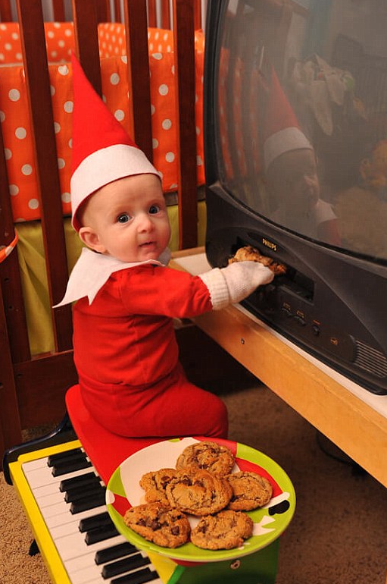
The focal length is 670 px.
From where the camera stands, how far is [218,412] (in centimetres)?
120

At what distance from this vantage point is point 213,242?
125 cm

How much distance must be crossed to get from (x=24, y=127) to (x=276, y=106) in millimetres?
561

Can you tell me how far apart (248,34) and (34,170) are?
535mm

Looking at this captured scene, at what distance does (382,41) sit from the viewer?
0.75m

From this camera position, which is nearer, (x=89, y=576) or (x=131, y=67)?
(x=89, y=576)

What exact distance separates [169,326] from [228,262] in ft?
0.51

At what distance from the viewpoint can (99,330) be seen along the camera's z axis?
3.76ft

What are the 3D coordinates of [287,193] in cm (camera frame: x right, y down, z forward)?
(14, -14, 98)

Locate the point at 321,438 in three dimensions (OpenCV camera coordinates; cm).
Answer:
(29, 34, 153)

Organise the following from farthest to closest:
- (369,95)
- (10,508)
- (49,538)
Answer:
(10,508) → (49,538) → (369,95)

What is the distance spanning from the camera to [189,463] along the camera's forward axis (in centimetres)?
98

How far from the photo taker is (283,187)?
99cm

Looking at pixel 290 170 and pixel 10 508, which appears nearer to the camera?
pixel 290 170

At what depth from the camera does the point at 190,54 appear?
4.55 ft

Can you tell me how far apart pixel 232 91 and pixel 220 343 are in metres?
0.44

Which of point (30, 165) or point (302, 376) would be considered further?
point (30, 165)

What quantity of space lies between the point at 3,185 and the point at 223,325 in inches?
20.4

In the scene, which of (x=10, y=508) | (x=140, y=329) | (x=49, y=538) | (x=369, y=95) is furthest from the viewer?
(x=10, y=508)

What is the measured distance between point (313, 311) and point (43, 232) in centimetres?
64

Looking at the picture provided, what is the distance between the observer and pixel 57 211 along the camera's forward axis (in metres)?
1.36

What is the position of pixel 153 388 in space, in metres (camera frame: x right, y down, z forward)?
(-0.07, 0.17, 1.18)

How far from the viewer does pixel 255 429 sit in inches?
62.1
